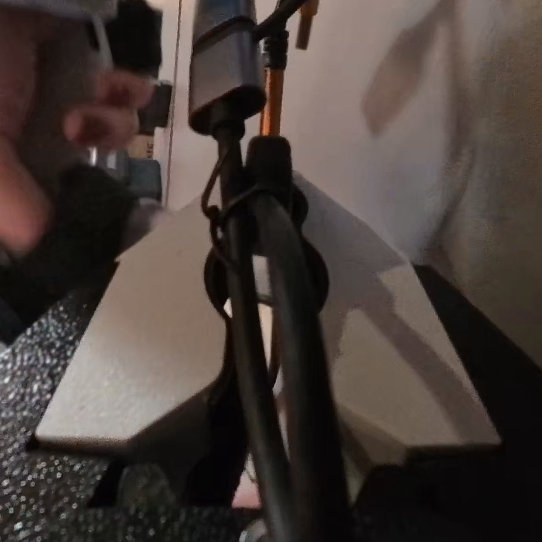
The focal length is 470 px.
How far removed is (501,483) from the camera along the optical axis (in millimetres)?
64

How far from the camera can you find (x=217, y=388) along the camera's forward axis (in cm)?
7.3

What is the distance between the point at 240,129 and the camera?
0.316 feet

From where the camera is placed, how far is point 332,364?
77 mm

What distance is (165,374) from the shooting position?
7.5cm

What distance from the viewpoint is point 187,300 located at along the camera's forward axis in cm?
8.7
